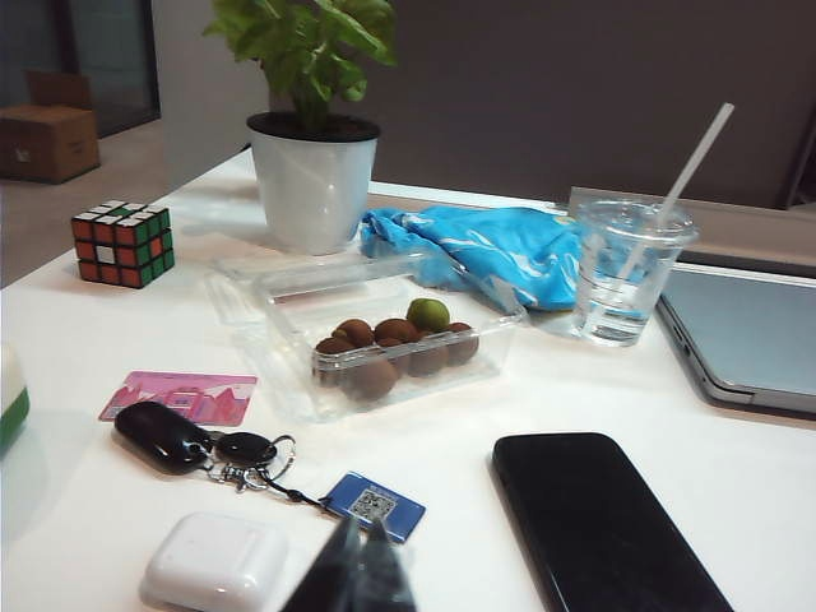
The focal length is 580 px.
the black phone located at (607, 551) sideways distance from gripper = Right: 102 millimetres.
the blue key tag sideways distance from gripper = Left: 27 millimetres.
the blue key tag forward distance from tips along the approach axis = 163 millimetres.
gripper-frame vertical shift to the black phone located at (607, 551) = Down: 168 millimetres.
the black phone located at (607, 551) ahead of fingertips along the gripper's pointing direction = 131 millimetres.
